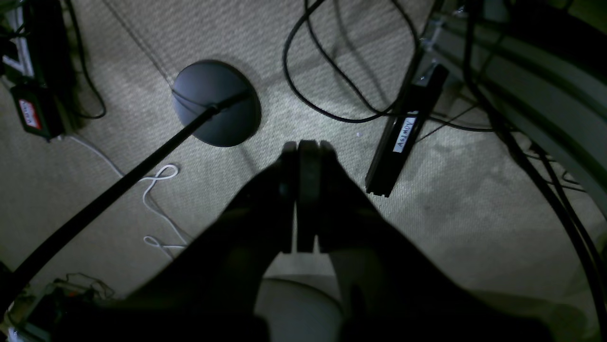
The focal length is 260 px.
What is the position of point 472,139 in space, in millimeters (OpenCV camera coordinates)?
(557, -116, 872)

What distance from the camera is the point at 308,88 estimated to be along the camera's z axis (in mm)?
858

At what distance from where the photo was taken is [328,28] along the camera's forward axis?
0.751 m

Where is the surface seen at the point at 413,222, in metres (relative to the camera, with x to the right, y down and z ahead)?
(0.452, 0.210, 1.114)

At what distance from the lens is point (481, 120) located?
0.820 meters

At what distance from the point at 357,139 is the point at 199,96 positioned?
1.955ft

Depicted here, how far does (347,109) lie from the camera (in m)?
0.873

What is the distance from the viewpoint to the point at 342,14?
72.2cm

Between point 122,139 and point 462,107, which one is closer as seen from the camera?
point 462,107

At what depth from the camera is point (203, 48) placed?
2.789ft

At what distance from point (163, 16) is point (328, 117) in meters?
0.620

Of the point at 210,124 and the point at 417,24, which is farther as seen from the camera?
the point at 210,124

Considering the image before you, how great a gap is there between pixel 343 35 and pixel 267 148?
493 mm

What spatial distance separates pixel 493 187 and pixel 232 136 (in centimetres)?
101.7

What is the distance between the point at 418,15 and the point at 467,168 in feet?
1.804

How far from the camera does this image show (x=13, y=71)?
917 mm

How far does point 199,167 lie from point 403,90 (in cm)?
89.6

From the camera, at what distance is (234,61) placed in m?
0.856

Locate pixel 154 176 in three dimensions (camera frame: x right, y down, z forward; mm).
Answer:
(-748, 12, 1249)

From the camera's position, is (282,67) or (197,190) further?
(197,190)

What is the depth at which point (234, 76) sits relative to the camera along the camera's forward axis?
34.22 inches
